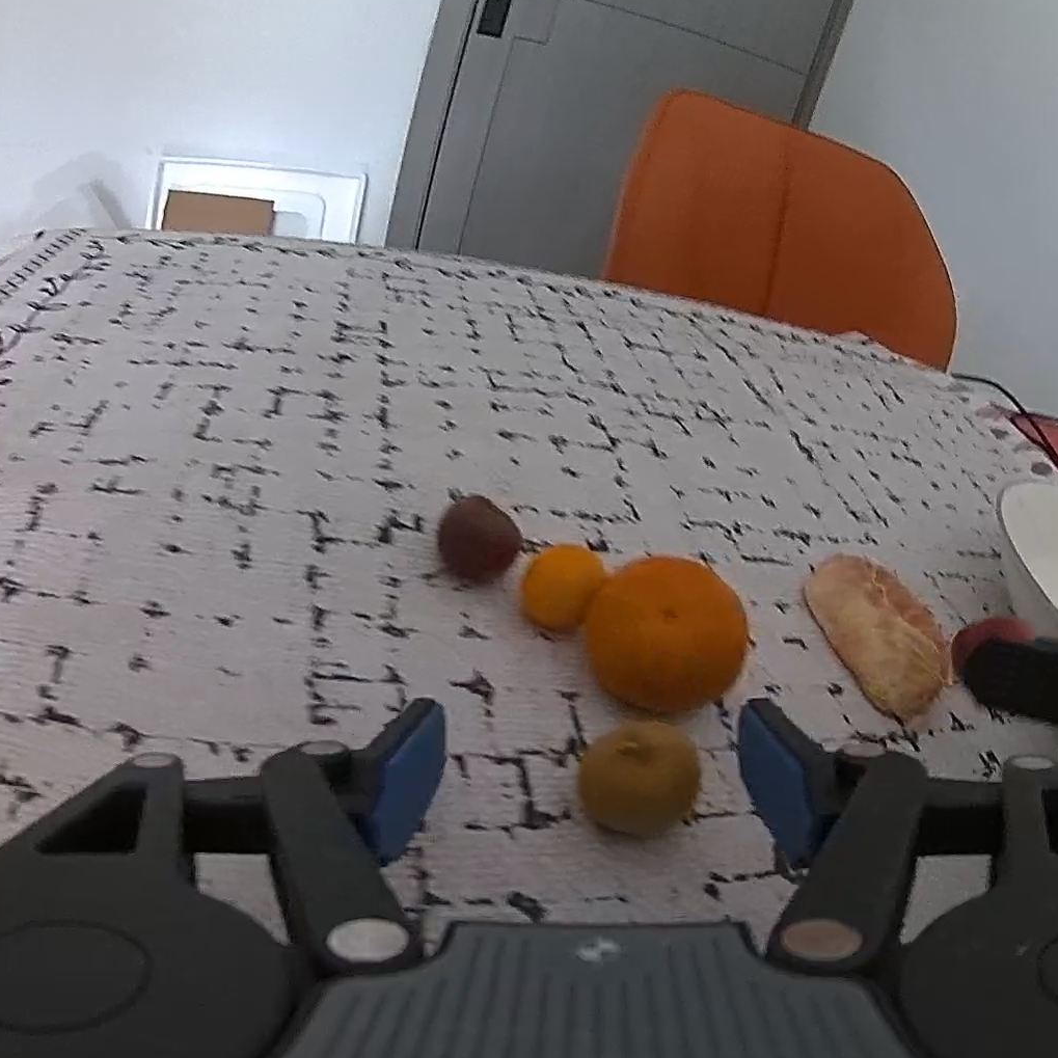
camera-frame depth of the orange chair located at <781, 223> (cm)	80.7
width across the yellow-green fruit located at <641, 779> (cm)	2.8
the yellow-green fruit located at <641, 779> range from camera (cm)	16.2
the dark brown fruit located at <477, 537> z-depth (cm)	21.8
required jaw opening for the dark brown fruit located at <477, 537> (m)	0.025
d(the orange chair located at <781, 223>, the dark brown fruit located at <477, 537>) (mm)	726
